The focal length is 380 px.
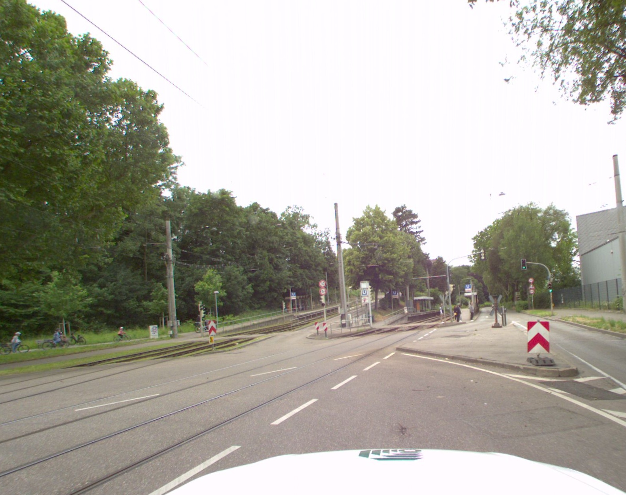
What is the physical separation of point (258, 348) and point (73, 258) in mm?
16764

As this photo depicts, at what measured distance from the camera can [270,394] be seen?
24.5 feet

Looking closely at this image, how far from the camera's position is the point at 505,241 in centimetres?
5060

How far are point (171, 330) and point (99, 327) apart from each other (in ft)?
50.1

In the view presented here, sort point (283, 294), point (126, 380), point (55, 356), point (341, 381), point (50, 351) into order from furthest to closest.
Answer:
1. point (283, 294)
2. point (50, 351)
3. point (55, 356)
4. point (126, 380)
5. point (341, 381)

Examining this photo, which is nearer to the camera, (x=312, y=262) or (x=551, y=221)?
(x=551, y=221)

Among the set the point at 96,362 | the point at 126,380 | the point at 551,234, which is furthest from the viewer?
the point at 551,234

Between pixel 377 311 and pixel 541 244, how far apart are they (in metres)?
24.3

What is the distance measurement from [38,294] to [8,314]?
7.30 metres

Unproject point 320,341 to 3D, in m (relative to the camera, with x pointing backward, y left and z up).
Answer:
(-22.26, -0.49, -5.43)

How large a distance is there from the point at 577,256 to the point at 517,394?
65.1 m

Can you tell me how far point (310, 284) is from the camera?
7283cm

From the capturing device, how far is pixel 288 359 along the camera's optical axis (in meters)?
13.9

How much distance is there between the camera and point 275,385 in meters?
8.38

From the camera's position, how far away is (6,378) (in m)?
16.6

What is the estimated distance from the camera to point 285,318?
184 ft

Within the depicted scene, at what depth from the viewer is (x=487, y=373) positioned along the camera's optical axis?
7566 mm

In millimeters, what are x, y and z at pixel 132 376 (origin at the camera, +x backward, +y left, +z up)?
(-13176, 5657, -4163)

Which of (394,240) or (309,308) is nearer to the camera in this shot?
(394,240)

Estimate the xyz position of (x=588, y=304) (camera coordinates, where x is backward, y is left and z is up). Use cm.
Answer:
(-3339, -2723, -523)

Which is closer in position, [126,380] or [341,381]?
[341,381]

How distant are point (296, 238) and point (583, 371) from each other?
66827mm

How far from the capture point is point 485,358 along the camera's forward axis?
9.09m
